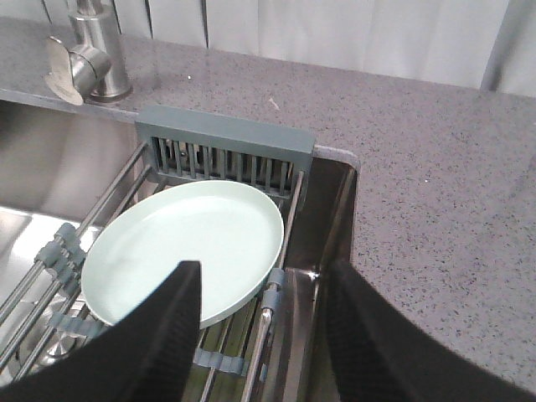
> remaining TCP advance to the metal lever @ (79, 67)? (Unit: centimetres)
32.4
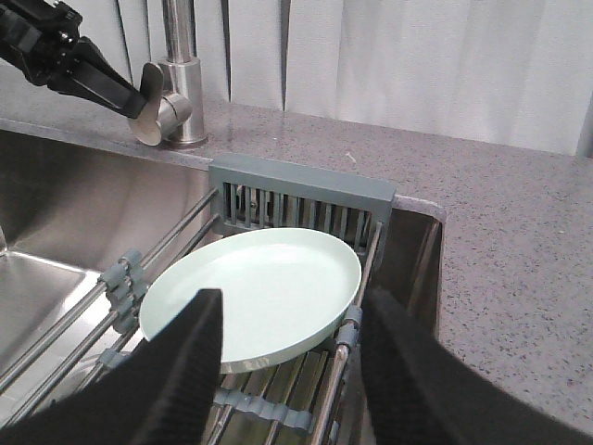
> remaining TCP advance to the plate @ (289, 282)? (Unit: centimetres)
25.0
